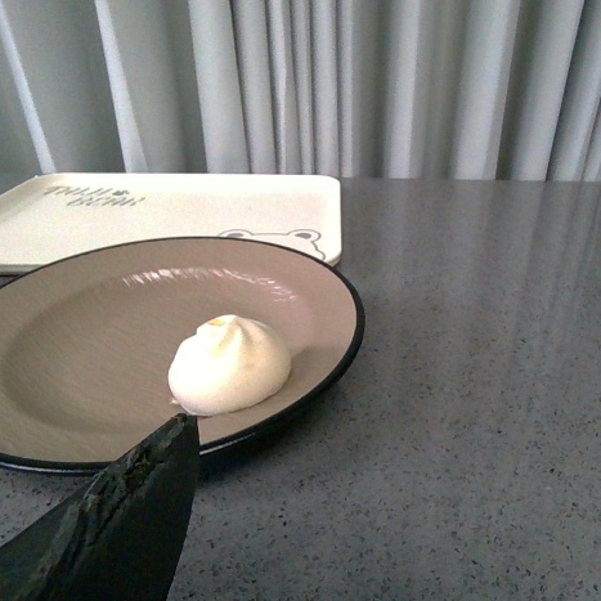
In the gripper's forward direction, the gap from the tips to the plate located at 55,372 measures 152 millimeters.
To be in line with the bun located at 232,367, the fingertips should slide 63 millimeters left.
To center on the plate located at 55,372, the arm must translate left.
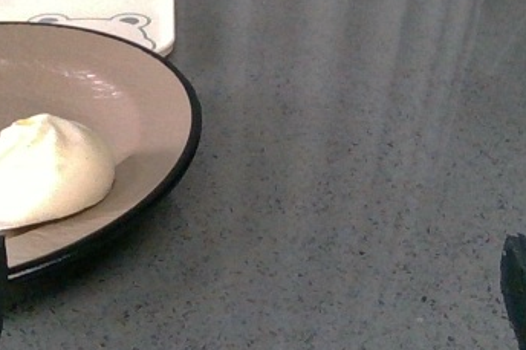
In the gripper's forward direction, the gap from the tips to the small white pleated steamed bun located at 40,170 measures 114 millimeters.
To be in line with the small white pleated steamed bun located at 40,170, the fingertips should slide 65 millimeters left.
